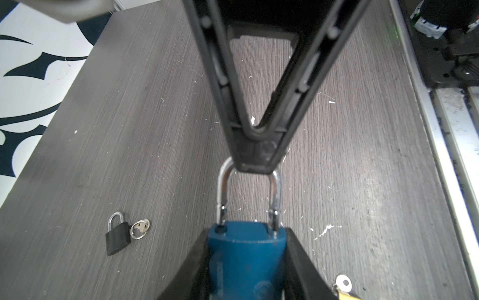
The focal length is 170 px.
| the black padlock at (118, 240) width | 3.6 cm |
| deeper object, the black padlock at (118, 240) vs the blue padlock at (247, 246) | the black padlock |
